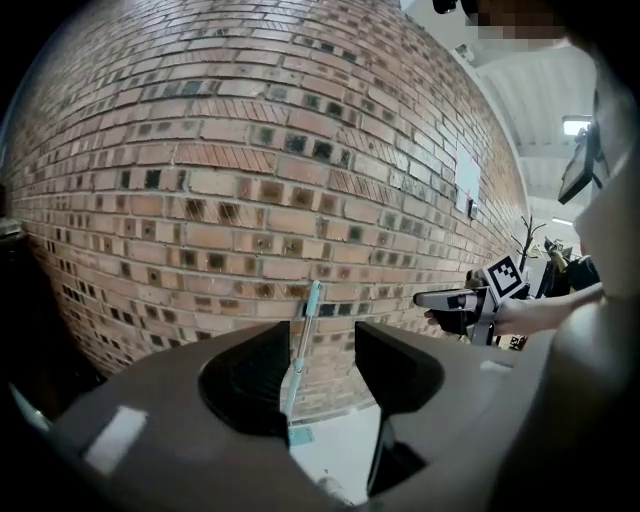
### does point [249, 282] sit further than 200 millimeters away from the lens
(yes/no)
yes

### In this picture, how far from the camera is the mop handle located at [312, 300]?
393 millimeters from the camera.

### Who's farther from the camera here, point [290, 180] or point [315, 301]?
Farther: point [315, 301]

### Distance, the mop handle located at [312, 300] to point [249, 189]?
~314 millimeters

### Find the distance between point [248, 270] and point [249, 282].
Around 32 millimeters, point to point.

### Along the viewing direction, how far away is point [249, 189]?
Looks like 298 millimeters.

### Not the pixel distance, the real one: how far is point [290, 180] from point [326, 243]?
About 176 millimeters apart.

